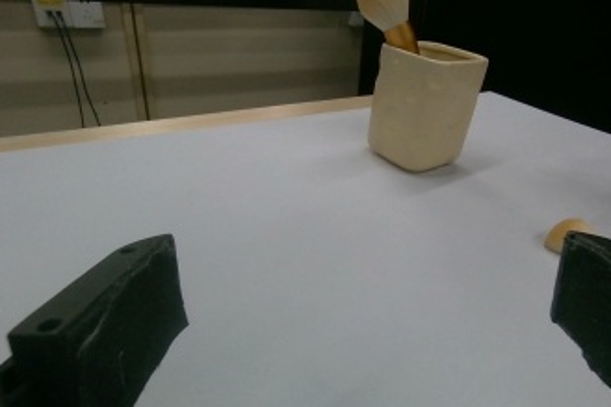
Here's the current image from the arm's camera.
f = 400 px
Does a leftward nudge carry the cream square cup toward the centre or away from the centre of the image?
toward the centre

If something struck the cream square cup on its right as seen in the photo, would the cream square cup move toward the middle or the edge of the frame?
the middle

